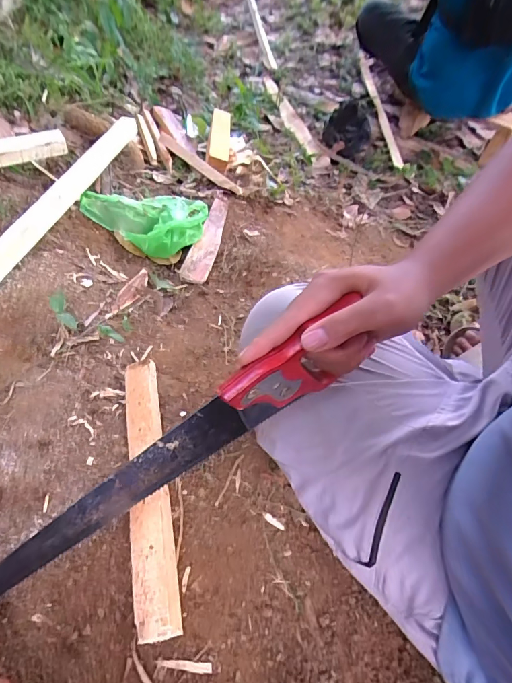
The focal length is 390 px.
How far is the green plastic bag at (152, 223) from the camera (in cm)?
80.9
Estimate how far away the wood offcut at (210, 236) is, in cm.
88.7
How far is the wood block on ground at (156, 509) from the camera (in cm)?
45.3
